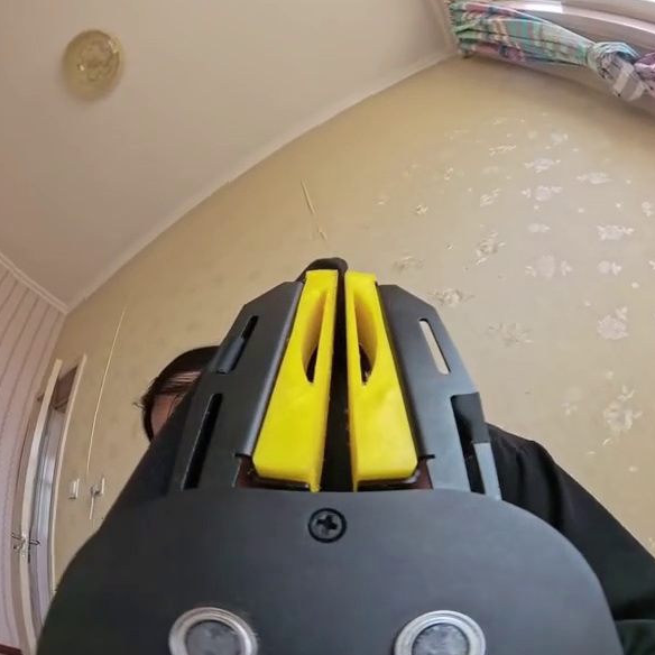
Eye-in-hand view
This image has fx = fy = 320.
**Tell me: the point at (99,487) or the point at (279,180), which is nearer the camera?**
the point at (99,487)

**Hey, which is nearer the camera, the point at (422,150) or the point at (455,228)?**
the point at (455,228)

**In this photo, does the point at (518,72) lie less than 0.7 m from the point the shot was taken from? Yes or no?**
no

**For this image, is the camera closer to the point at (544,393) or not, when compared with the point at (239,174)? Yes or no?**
yes

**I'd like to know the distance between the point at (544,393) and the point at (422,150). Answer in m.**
approx. 1.19 m

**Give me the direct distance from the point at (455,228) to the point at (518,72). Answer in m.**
approx. 1.41 m

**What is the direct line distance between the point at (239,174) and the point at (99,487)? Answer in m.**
approx. 2.20 m

